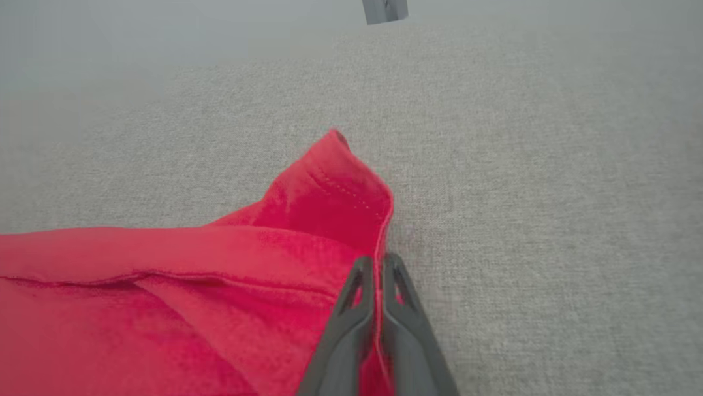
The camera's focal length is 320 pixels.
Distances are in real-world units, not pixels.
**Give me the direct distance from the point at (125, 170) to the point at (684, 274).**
11.4 inches

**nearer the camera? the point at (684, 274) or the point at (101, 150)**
the point at (684, 274)

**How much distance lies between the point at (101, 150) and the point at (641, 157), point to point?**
12.9 inches

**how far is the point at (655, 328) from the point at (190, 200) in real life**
8.3 inches

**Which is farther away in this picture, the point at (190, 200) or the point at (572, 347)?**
the point at (190, 200)

